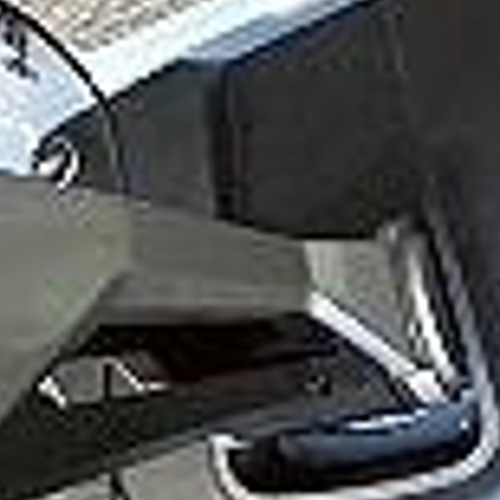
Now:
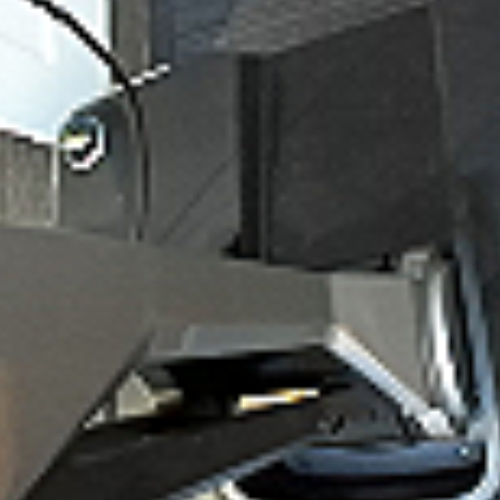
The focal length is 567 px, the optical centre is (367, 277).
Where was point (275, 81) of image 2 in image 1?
[239, 84]
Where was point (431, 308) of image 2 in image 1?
[410, 276]
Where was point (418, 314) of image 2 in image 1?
[398, 284]
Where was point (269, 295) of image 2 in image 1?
[239, 260]
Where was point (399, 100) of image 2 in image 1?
[361, 87]
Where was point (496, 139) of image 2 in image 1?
[458, 111]
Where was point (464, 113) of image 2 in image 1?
[424, 90]
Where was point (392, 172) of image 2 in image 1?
[361, 157]
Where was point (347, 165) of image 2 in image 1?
[317, 156]
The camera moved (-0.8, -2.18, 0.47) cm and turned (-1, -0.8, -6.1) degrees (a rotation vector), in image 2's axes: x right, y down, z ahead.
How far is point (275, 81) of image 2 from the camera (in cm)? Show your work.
Match in image 1: (239, 84)
Lens distortion: small
Corrected for the turn = (239, 84) rotated by (1, 0.8, 6.1) degrees = (268, 61)
Disparity in y = 61 - 81 = -20 px
Pixels from centre = 61 - 277 = -216 px
Depth = (focal length × move down - pixels from centre × move ahead) / disparity = (567 × (-2.18) - (-216) × 0.47) / (-20) = (-1236.06 - (-101.52)) / (-20) = -1134.54 / (-20) = 56.7 cm
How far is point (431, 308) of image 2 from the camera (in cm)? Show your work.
Match in image 1: (410, 276)
Lens distortion: small
Corrected for the turn = (410, 276) rotated by (1, 0.8, 6.1) degrees = (418, 271)
Disparity in y = 271 - 308 = -37 px
Pixels from centre = 271 - 277 = -6 px
Depth = (focal length × move down - pixels from centre × move ahead) / disparity = (567 × (-2.18) - (-6) × 0.47) / (-37) = (-1236.06 - (-2.82)) / (-37) = -1233.24 / (-37) = 33.3 cm
